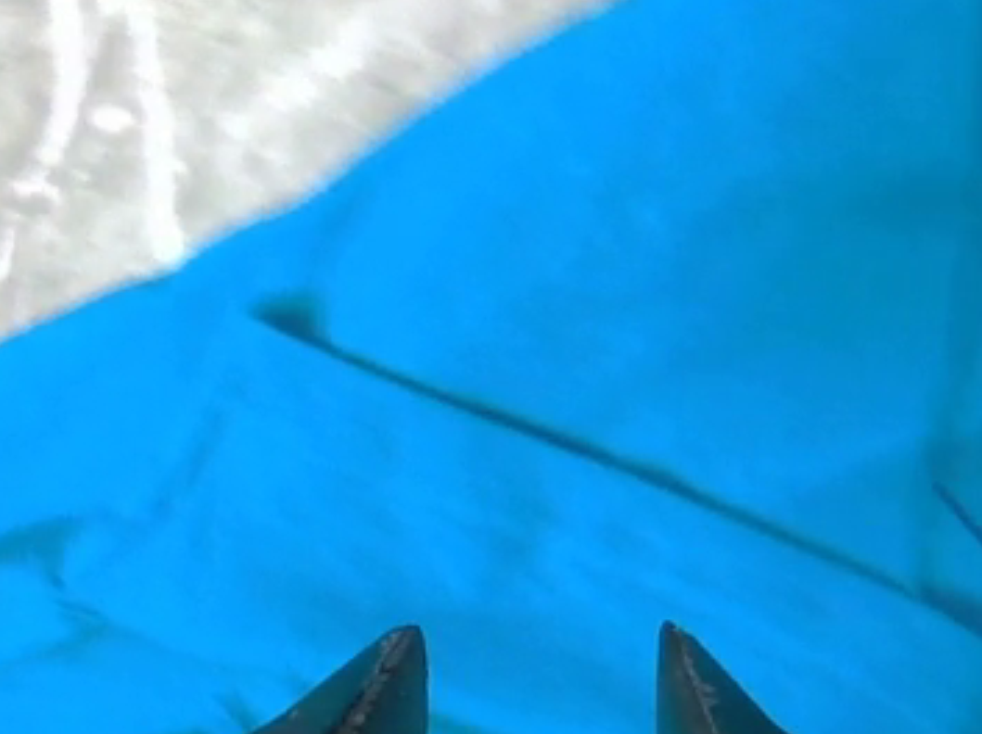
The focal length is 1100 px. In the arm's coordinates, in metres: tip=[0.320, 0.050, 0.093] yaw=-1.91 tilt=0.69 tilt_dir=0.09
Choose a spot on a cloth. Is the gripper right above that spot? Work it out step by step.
Cloth: pixel (827, 315)
Where the gripper would land: (677, 523)
Error right in the image ≈ 0.028 m
Error up in the image ≈ 0.042 m
Image right, in the arm's axes = (cos(yaw), sin(yaw)) = (cos(-1.91), sin(-1.91)) = (-0.333, -0.943)
Image up, in the arm's axes = (-sin(yaw), cos(yaw)) = (0.943, -0.333)
Move = error right × image right + error up × image up = 0.028 × (-0.333, -0.943) + 0.042 × (0.943, -0.333) = (0.030, -0.040) m
New position = tip + move = (0.320, 0.050) + (0.030, -0.040) = (0.350, 0.010) m
Distance to move = √(0.030² + (-0.040)²) = 0.050 m
Lined up (within 0.02 m)? 0.050 ≥ 0.02, so no
